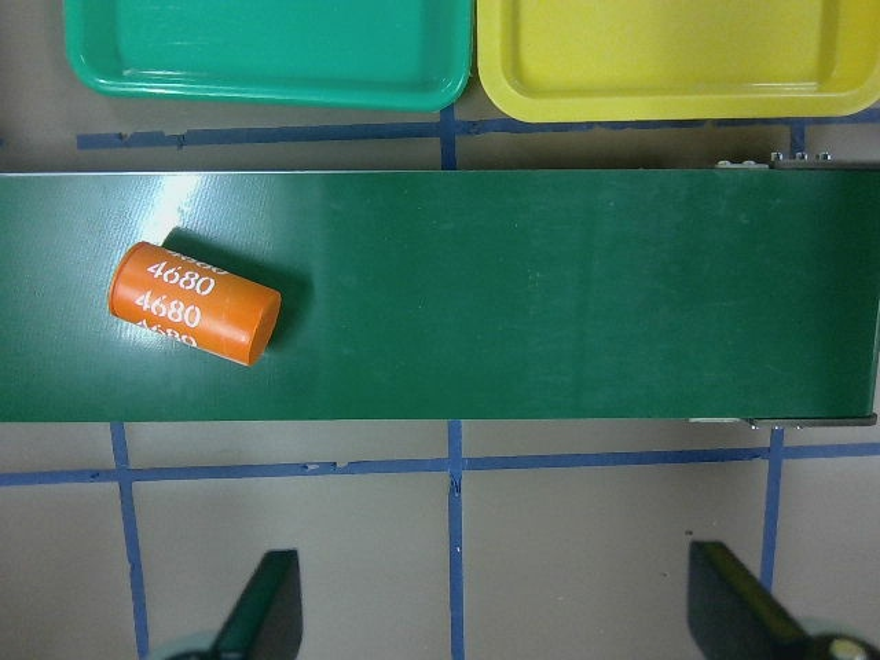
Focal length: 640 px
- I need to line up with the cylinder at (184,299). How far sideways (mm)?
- Left 155 mm
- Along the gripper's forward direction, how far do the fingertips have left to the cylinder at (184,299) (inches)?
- Roughly 7.8 in
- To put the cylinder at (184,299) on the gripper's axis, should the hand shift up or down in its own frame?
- Up
